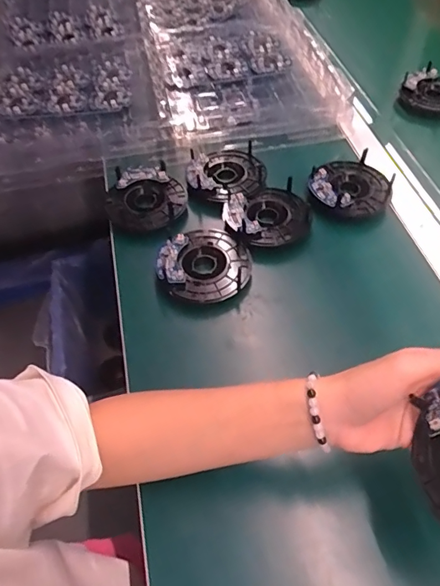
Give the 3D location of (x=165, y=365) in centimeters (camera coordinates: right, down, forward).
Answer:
(-5.4, 7.2, 44.0)

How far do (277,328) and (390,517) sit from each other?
191mm

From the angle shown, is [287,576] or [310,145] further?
[310,145]

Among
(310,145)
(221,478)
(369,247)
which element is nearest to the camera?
(221,478)

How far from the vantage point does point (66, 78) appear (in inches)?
27.46

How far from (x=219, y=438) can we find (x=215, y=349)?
13.5 cm

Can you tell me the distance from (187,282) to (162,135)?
0.819ft

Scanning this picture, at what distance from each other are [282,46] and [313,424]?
693mm

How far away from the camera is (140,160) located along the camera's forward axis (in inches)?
23.85

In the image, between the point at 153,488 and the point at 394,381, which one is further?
the point at 153,488

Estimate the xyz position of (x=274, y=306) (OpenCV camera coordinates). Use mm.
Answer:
(58, 14, 473)

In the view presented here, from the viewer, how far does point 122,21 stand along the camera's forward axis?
33.09 inches

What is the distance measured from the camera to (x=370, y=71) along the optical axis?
1103 millimetres

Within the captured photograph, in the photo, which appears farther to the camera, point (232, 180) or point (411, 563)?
point (232, 180)

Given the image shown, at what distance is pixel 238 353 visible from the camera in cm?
43.4

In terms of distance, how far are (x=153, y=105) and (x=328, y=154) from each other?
27.2 cm

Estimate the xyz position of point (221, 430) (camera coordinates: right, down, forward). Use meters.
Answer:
(0.001, 0.097, 0.312)

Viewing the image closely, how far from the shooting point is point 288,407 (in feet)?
0.971

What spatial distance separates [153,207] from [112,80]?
0.269 m

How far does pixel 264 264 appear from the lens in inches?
19.90

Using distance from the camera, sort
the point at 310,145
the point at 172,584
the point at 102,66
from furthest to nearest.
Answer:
the point at 102,66 > the point at 310,145 > the point at 172,584

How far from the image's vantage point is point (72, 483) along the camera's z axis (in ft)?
1.012

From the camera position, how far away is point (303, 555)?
13.18 inches
